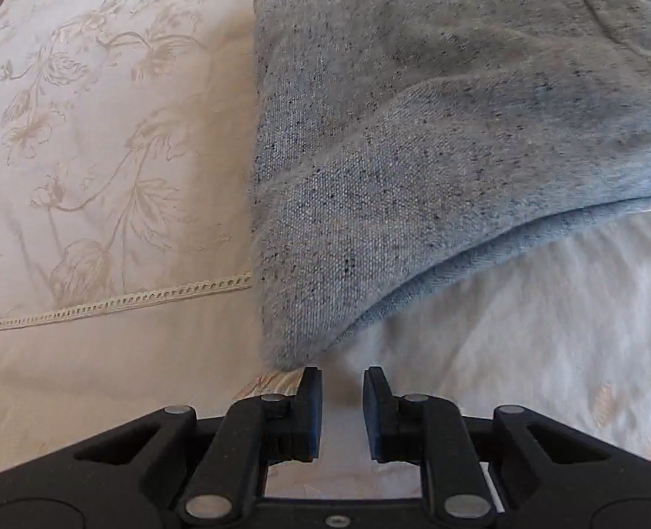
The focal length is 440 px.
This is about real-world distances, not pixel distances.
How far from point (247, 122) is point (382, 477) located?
0.643 feet

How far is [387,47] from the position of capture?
0.594 ft

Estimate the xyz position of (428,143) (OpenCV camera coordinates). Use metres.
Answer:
(0.036, -0.043, 0.148)

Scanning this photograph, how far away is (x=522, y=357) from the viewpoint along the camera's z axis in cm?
15.7

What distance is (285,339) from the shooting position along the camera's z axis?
143 millimetres

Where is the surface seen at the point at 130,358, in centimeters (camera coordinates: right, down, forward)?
(-9.5, 4.5, 19.3)

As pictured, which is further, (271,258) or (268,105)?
(268,105)

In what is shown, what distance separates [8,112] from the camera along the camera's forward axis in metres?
0.334

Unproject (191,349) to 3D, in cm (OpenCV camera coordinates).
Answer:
(-6.1, 3.8, 18.8)

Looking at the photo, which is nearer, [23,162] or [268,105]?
[268,105]

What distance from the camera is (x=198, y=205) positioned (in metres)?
0.220

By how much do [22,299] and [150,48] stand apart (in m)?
0.217

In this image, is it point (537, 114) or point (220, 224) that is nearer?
point (537, 114)

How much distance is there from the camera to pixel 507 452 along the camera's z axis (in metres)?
0.079

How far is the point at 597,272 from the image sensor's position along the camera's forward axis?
0.164 meters

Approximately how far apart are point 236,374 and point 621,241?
184mm

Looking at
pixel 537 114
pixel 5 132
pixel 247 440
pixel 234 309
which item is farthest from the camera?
pixel 5 132

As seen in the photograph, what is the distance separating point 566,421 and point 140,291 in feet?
0.664

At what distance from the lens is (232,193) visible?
21.8cm

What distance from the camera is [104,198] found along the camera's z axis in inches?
9.37

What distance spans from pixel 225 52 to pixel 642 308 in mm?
293

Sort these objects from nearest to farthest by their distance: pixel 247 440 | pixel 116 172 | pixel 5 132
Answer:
pixel 247 440 → pixel 116 172 → pixel 5 132

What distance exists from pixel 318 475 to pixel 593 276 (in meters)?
0.143
